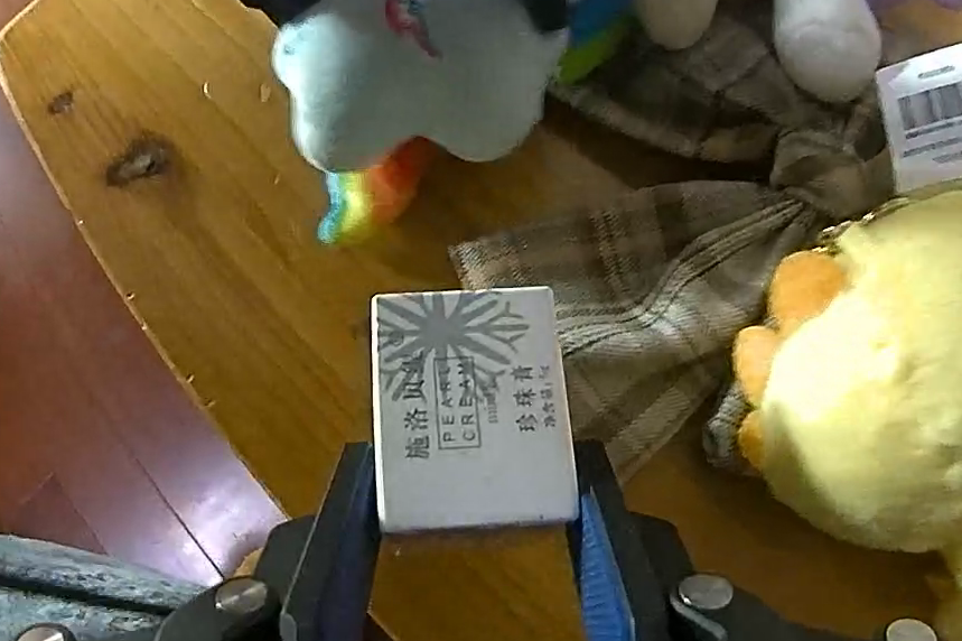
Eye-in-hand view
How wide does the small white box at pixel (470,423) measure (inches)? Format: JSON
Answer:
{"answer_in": 1.2}
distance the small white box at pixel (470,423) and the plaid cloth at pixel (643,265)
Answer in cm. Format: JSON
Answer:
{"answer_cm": 11.2}
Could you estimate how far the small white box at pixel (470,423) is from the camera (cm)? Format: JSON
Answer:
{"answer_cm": 10.8}
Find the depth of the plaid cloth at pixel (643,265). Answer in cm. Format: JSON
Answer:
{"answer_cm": 20.4}
